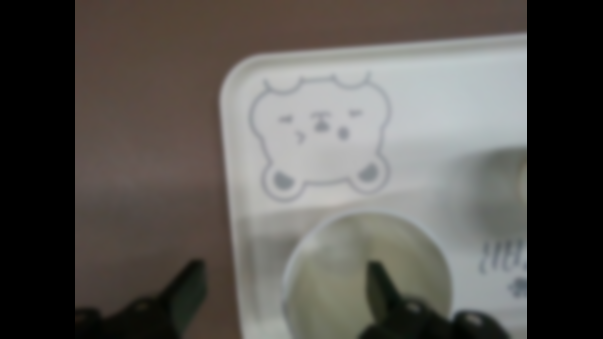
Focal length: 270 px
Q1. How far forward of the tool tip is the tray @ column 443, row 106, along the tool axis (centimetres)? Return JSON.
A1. {"result_cm": 4.9}

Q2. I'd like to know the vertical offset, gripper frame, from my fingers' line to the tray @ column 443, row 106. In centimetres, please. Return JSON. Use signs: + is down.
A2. {"down_cm": -10.8}

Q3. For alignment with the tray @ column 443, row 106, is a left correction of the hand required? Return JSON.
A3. {"result": false}

